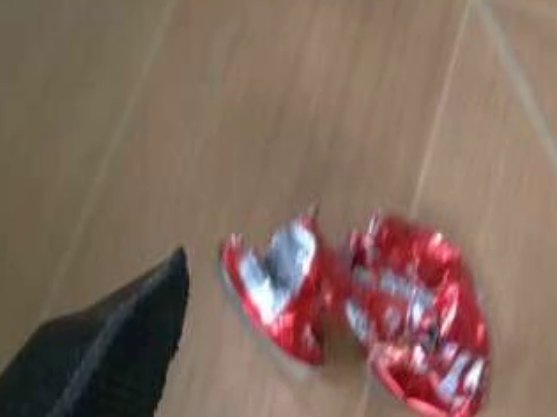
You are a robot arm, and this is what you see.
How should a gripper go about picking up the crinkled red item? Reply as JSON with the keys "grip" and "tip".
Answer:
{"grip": "gentle pinch", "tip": "Close on a raised, crumpled part, since it looks thin and may squash or tear."}
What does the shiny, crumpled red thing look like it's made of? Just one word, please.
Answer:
Foil
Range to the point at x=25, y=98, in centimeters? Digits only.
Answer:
32.2
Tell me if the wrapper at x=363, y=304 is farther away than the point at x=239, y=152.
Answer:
No
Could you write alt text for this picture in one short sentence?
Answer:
A crumpled, shiny red and silver wrapper lies on a brown surface with pale lines, near a dark gripper tip.
